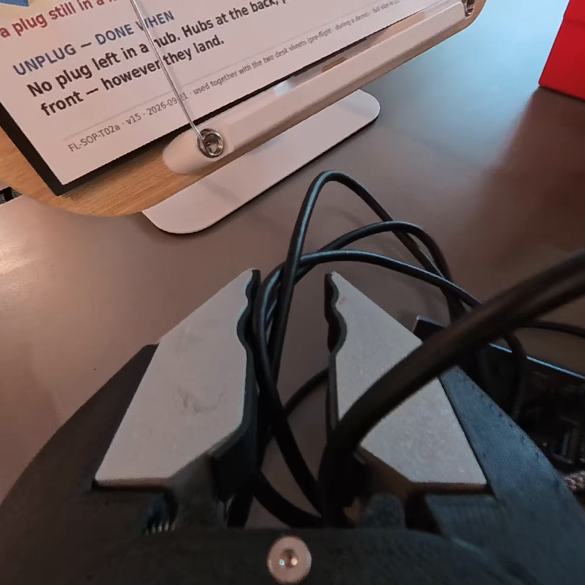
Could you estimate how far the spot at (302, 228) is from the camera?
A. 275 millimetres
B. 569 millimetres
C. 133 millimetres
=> C.
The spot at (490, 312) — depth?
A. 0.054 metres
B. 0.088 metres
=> A.
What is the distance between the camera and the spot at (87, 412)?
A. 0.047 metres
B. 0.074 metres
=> B.
